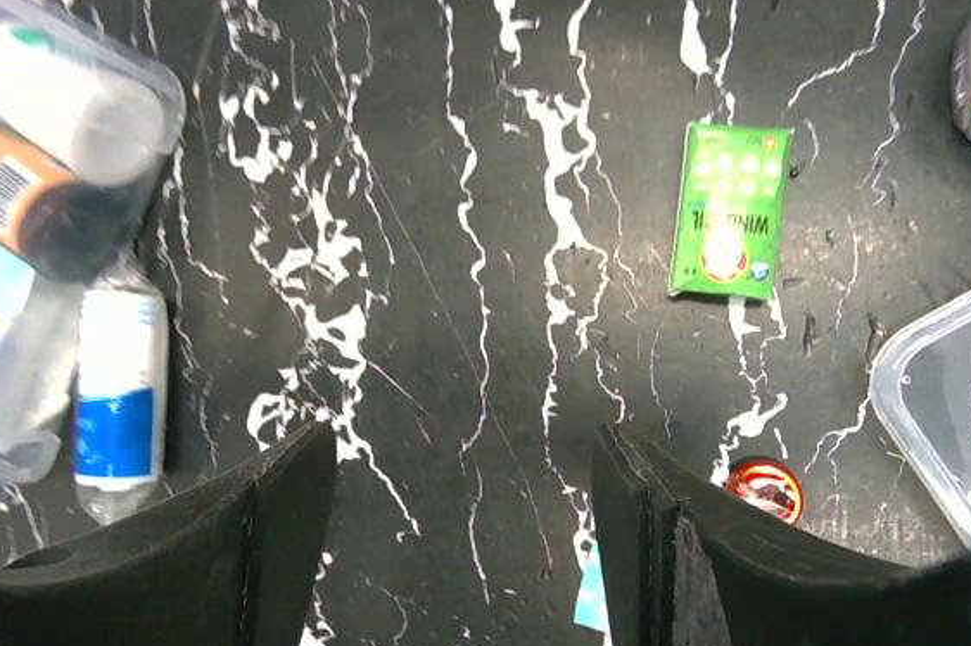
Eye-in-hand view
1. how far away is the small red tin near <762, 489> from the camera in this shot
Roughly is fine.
24 cm.
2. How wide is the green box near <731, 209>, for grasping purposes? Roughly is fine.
3 cm.
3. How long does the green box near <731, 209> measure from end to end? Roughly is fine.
6 cm.
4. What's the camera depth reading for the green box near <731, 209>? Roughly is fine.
22 cm.
